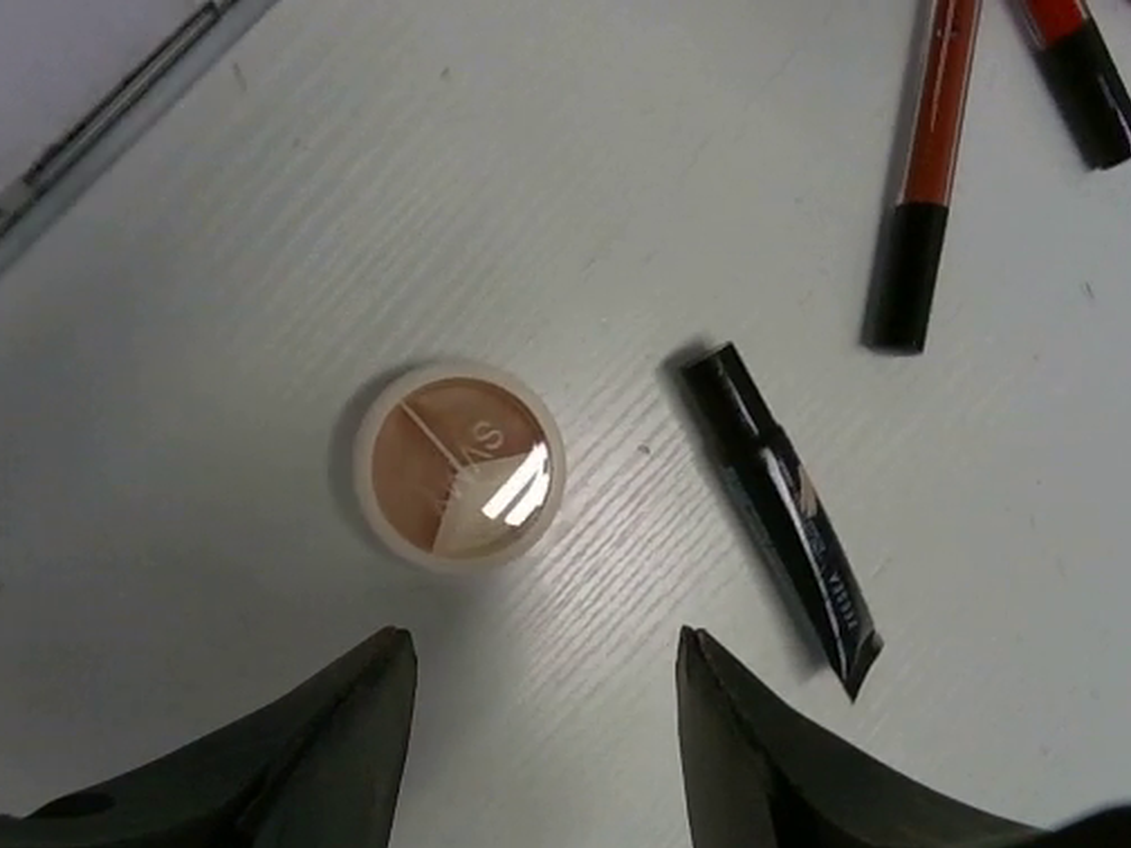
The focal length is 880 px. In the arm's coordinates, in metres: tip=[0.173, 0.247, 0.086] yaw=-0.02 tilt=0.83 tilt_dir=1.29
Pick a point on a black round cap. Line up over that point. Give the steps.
Black round cap: pixel (1080, 68)
Spot straight below the gripper: (474, 590)
Offset right in the picture ≈ 0.164 m
Offset up in the picture ≈ 0.141 m
Picture right, in the arm's axes = (cos(yaw), sin(yaw)) = (cos(-0.02), sin(-0.02)) = (1.000, -0.020)
Picture up, in the arm's axes = (-sin(yaw), cos(yaw)) = (0.020, 1.000)
Move = offset right · picture right + offset up · picture up = 0.164 · (1.000, -0.020) + 0.141 · (0.020, 1.000) = (0.167, 0.138) m
Target = tip + move = (0.173, 0.247) + (0.167, 0.138) = (0.340, 0.385) m
Length of the move = √(0.167² + 0.138²) = 0.217 m
Already lined up (within 0.02 m)? 0.217 ≥ 0.02, so no
